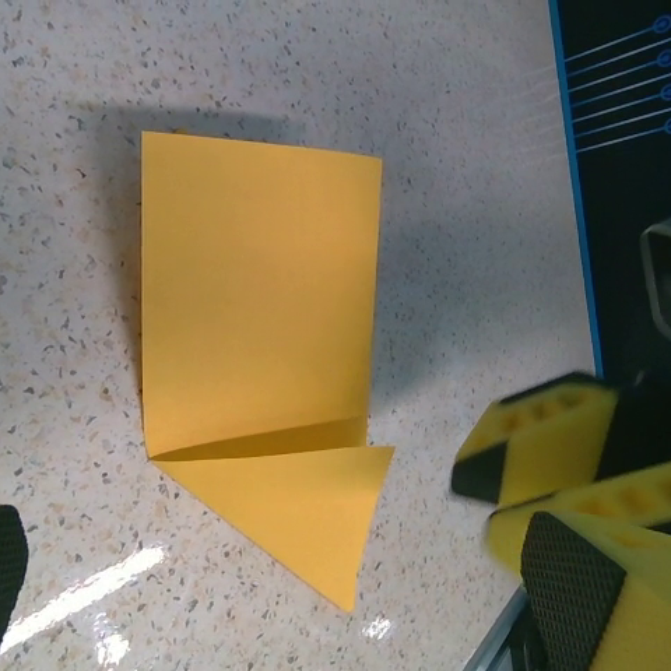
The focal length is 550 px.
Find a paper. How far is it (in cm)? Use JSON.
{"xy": [260, 231], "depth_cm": 18.1}
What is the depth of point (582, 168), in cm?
65.3
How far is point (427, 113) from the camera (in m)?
0.343
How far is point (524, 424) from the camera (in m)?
0.196
